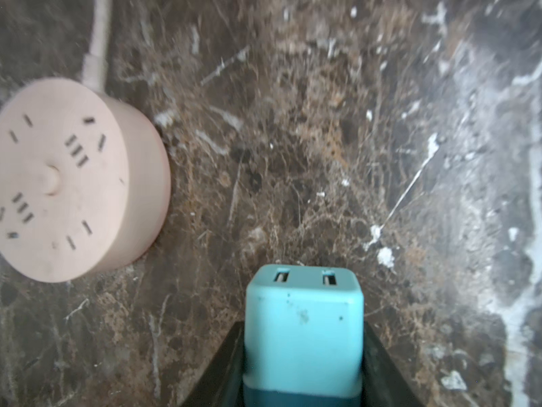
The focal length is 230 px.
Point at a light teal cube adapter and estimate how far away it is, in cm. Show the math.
Pixel: (304, 317)
Edges: (244, 334), (363, 338)
Span in pixels = √((363 - 244)² + (338 - 334)²) = 119 px
Actual span ≈ 3.9 cm
Depth = focal length × actual span / span in pixels = 230 × 3.9 / 119 = 7.5 cm
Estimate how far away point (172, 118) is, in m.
0.14
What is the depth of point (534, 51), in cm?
10.4
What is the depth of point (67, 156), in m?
0.12
